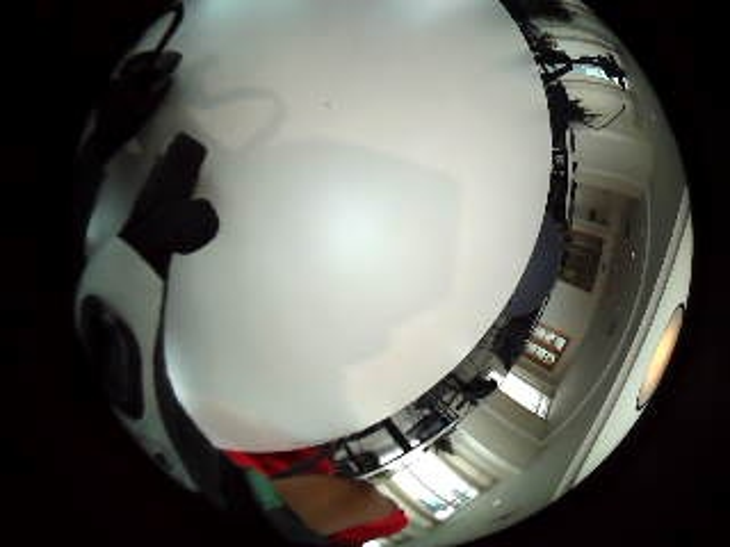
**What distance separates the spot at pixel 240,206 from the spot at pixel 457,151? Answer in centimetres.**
12.7 centimeters

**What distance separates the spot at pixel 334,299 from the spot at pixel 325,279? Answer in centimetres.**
1.3 centimeters

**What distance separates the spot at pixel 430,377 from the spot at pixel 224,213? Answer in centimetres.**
22.9 centimeters

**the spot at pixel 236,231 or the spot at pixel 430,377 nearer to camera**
The spot at pixel 236,231

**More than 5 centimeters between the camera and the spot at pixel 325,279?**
Yep

